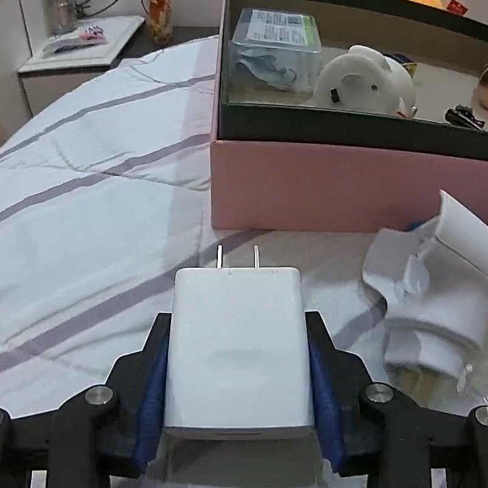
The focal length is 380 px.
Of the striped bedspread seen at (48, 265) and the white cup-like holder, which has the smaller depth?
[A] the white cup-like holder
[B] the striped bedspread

[A]

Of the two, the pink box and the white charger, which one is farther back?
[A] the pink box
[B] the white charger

[A]

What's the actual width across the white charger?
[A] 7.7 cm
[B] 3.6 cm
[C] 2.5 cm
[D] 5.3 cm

[B]

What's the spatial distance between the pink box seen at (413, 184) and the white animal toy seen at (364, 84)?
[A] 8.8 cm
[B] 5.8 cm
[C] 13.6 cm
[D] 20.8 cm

[B]

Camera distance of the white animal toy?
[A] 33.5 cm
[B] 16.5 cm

[B]

